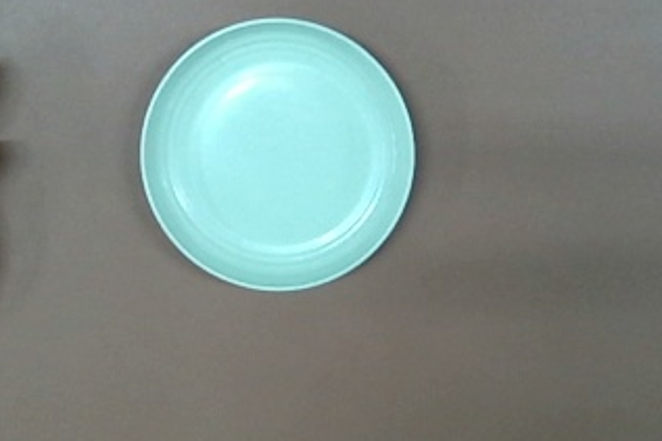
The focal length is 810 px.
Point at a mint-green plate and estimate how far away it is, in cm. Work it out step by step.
Pixel: (278, 141)
Edges: (140, 154), (414, 154)
Size in pixels = 414 − 140 = 274 px
Actual size ≈ 19.9 cm
Depth = focal length × actual size ÷ size in pixels = 810 × 19.9 ÷ 274 = 58.8 cm
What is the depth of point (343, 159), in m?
0.60
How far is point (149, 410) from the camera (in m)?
0.65
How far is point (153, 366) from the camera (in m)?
0.65
